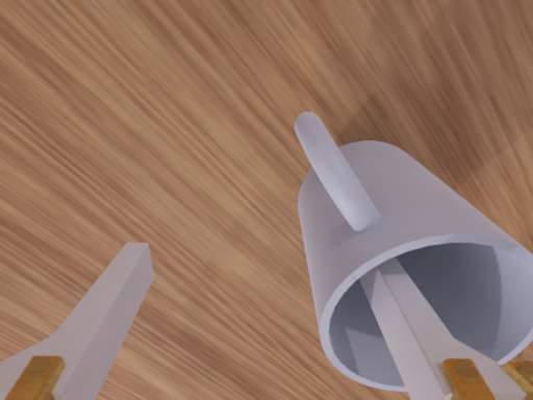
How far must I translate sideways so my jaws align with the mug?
Right: 46 mm
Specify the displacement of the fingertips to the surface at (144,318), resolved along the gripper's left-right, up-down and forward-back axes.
Left: 88 mm, down: 109 mm, forward: 74 mm
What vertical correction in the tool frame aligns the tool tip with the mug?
Up: 25 mm
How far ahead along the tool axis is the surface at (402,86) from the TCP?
66 mm
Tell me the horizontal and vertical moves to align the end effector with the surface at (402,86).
Right: 72 mm, up: 56 mm
